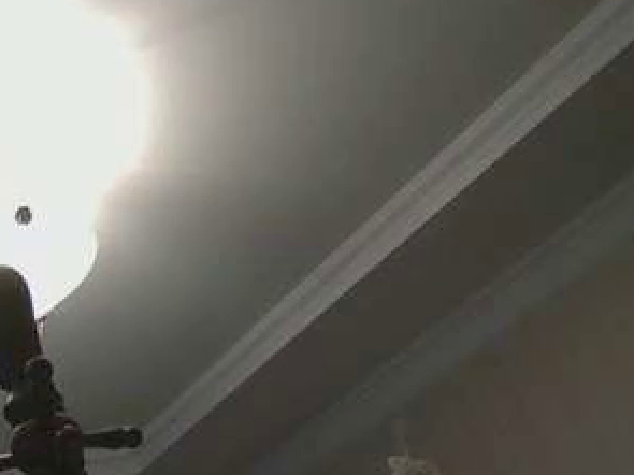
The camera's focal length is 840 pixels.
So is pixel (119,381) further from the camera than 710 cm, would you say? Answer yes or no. no
